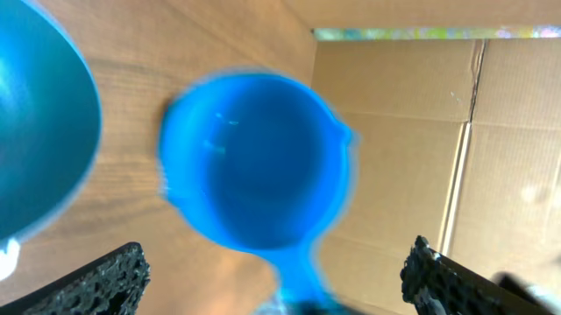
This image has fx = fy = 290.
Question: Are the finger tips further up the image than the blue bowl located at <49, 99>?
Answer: No.

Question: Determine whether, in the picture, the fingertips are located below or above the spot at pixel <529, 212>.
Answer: The fingertips appear below the spot at pixel <529, 212> in the picture.

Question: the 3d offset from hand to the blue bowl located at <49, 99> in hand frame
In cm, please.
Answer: The move is 18 cm left, 2 cm up and 15 cm forward.

